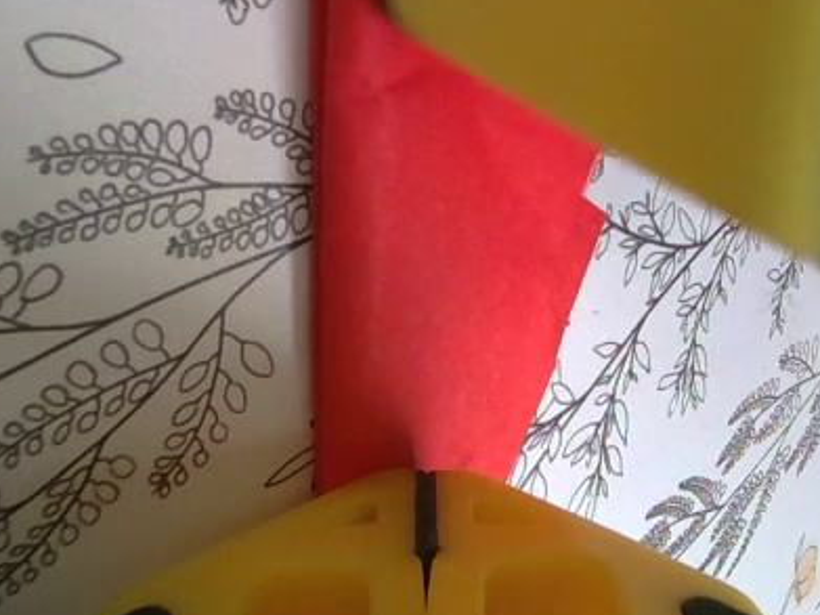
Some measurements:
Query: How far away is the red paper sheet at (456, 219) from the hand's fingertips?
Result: 0.034 metres.
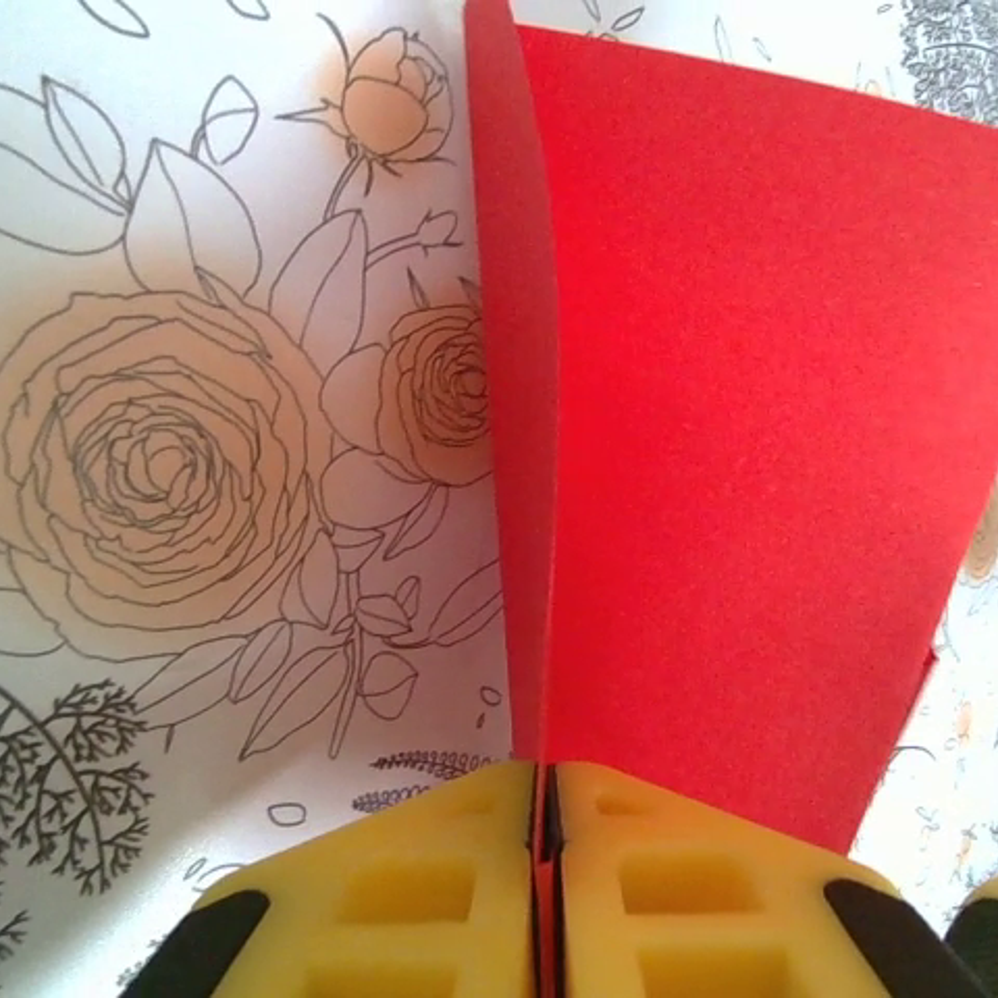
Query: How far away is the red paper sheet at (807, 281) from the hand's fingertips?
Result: 0.076 metres.
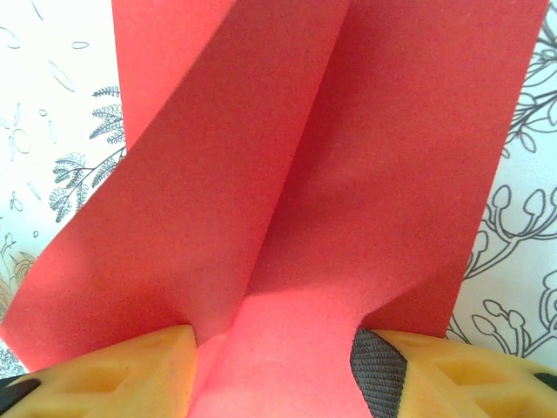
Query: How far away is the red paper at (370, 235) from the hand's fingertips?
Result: 0.038 metres.
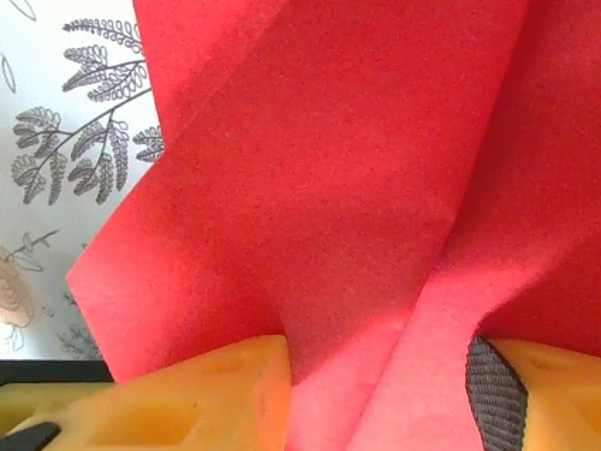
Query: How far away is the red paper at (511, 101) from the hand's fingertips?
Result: 0.049 metres.
